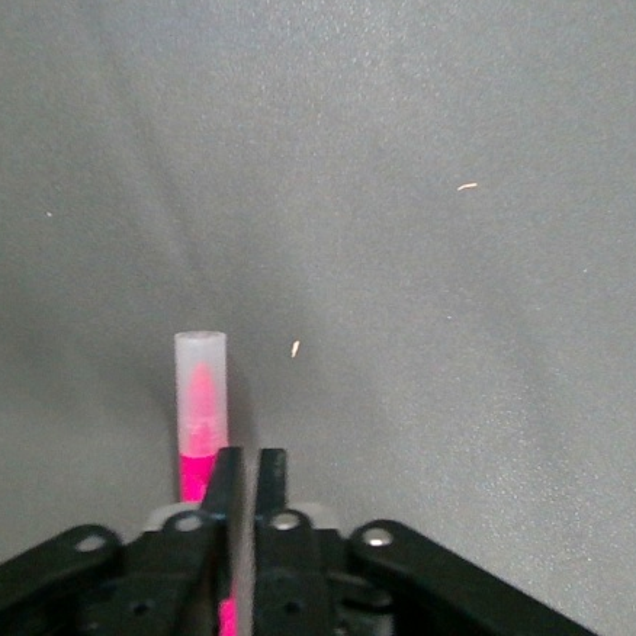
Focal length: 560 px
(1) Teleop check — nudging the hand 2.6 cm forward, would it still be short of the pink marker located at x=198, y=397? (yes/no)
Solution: No
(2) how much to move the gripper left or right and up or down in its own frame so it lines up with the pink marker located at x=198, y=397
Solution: Left 18 mm / up 29 mm
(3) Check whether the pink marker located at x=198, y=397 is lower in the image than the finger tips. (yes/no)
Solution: No
